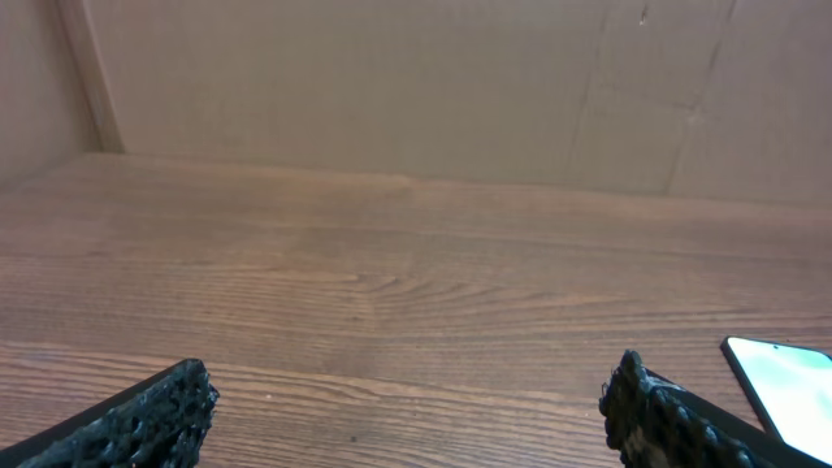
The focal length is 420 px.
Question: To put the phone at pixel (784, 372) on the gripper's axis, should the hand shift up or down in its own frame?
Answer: The gripper should go down.

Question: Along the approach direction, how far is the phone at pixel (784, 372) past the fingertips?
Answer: Approx. 16.4 cm.

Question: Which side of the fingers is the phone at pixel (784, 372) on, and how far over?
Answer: 27.4 cm right, approximately.

